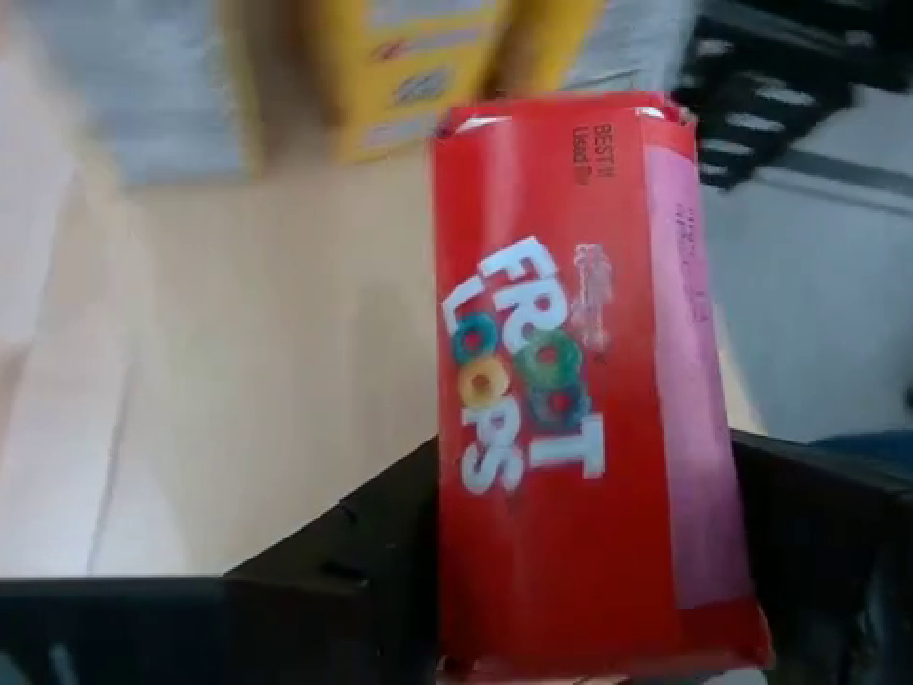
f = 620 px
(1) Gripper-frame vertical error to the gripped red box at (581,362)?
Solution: Up: 27 mm
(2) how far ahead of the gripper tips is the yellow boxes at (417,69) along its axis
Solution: 100 mm
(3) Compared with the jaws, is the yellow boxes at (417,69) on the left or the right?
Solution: Left
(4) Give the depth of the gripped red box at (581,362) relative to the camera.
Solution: 78 mm
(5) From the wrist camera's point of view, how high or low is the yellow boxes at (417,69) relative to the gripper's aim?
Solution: Up: 71 mm
